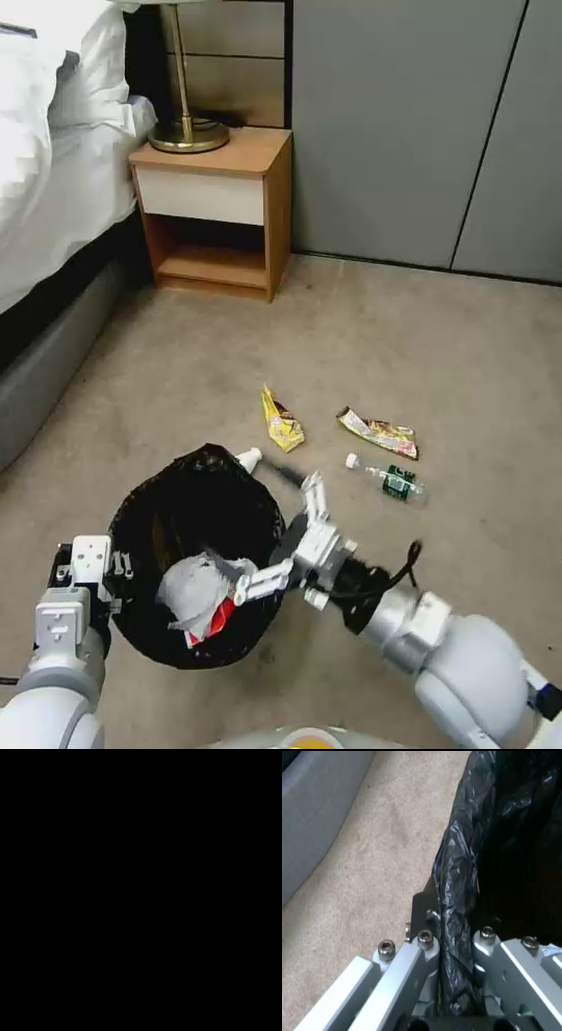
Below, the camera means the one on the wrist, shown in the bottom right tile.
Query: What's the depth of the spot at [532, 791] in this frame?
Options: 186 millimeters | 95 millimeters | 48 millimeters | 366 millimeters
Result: 186 millimeters
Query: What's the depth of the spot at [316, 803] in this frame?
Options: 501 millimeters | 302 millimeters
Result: 501 millimeters
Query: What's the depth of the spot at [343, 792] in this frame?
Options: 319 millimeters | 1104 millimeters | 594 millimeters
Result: 594 millimeters
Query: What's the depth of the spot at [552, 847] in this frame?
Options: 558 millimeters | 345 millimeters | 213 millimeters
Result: 213 millimeters
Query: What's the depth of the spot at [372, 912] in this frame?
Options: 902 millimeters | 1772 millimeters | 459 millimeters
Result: 459 millimeters
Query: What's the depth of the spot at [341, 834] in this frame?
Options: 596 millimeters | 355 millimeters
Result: 596 millimeters
